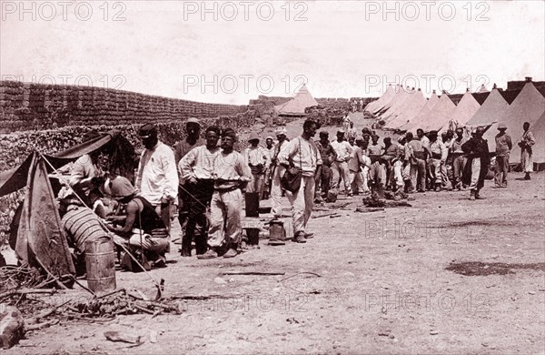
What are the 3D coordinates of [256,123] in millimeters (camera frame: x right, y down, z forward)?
(-1248, -4243, 49594)

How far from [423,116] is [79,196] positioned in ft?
99.2

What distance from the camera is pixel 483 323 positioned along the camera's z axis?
5859 mm

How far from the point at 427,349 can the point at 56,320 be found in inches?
124

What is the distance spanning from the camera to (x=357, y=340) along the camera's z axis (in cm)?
529

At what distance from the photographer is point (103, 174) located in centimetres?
834

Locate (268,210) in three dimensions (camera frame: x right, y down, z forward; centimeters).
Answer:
(-8, 67, 1279)

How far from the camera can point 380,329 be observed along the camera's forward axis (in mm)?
5582

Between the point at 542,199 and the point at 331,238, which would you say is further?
the point at 542,199

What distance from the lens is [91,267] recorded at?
20.5 ft

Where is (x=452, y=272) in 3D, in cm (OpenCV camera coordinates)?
(217, 114, 762)

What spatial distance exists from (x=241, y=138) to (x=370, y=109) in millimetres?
21013

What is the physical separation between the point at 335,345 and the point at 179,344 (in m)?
1.26

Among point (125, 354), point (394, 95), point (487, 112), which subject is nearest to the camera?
point (125, 354)

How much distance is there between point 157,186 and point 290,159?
241cm

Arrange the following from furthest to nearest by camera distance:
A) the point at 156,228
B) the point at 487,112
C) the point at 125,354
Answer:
the point at 487,112, the point at 156,228, the point at 125,354

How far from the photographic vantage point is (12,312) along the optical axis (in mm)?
5035

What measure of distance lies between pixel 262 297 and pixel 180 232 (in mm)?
4980

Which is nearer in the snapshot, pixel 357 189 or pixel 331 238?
pixel 331 238

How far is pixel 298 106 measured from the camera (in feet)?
169

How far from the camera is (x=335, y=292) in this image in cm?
670

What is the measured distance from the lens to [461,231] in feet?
34.6
